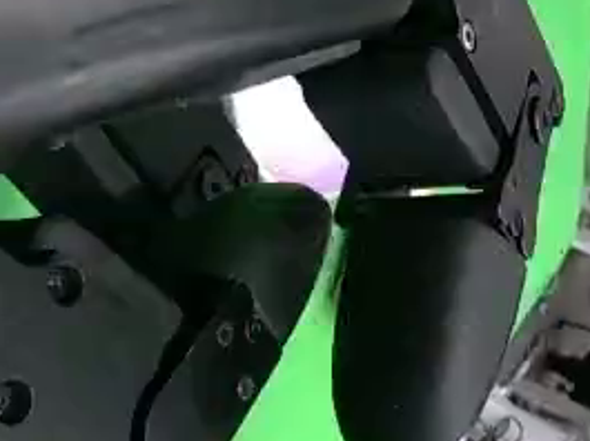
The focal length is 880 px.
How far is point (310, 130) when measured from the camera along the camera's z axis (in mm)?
459

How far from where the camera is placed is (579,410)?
3.245 m

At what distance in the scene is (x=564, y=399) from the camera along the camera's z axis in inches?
129.80

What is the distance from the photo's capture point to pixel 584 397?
3464 mm

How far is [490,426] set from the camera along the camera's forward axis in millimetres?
3207
